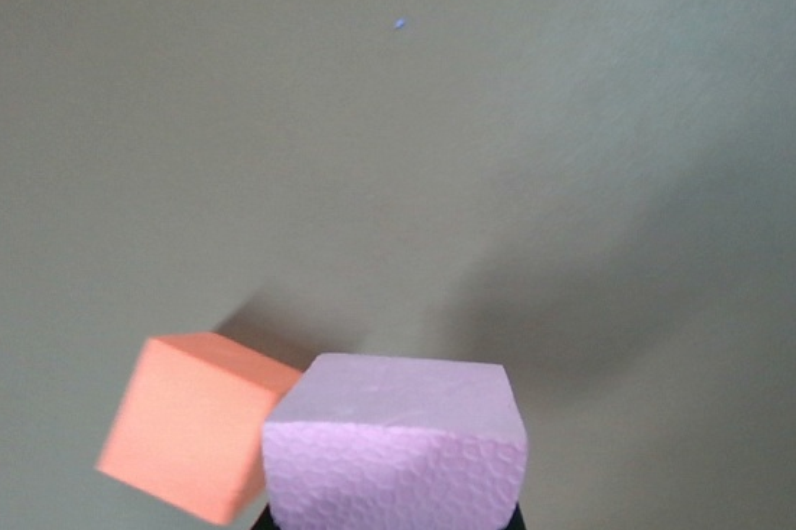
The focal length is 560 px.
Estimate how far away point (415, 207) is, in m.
0.281
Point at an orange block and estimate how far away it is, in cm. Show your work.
Location: (202, 393)
Opposite edges: (170, 502), (233, 341)
Span in the image = √((233 − 170)² + (502 − 341)²) = 173 px
Actual span ≈ 7.8 cm
Distance from the camera = focal length × actual span ÷ span in the image = 560 × 7.8 ÷ 173 = 25.2 cm
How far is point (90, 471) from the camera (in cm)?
29.7
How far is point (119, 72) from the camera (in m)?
0.287
